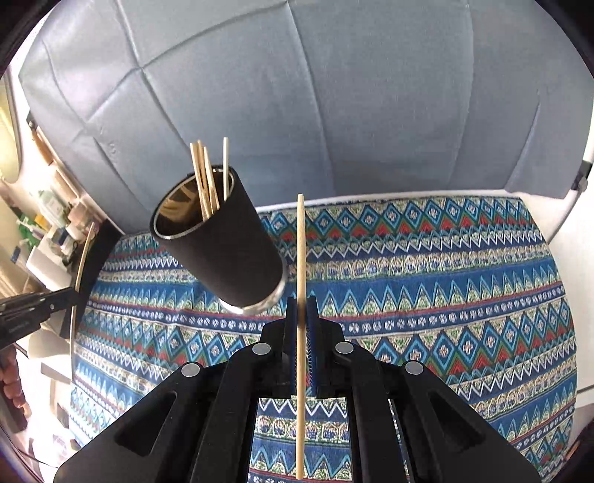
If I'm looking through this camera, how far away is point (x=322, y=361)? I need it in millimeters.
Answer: ~75 millimeters
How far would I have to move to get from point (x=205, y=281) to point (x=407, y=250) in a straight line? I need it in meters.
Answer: ~0.269 meters
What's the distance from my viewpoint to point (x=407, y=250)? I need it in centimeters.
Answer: ~29.8 centimeters
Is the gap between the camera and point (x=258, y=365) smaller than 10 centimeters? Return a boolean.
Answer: true
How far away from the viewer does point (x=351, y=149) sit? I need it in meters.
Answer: ~0.293 meters
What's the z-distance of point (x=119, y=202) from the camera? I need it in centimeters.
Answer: ~41.8 centimeters
